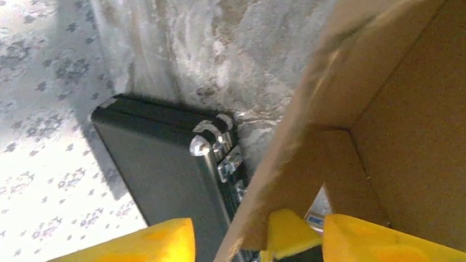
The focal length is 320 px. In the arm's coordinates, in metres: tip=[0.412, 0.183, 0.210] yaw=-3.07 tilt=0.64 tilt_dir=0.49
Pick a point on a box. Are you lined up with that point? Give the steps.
Box: pixel (167, 160)
Where the gripper would land if it went straight down: (413, 11)
Offset right in the picture ≈ -0.204 m
Offset up in the picture ≈ -0.195 m
Picture right, in the arm's axes = (cos(yaw), sin(yaw)) = (cos(-3.07), sin(-3.07)) = (-0.997, -0.072)
Picture up, in the arm's axes = (-sin(yaw), cos(yaw)) = (0.072, -0.997)
Move = offset right · picture right + offset up · picture up = -0.204 · (-0.997, -0.072) + (-0.195) · (0.072, -0.997) = (0.189, 0.209) m
Target = tip + move = (0.412, 0.183) + (0.189, 0.209) = (0.601, 0.392) m
Length of the move = √(0.189² + 0.209²) = 0.282 m
Lined up (within 0.02 m)? 0.282 ≥ 0.02, so no
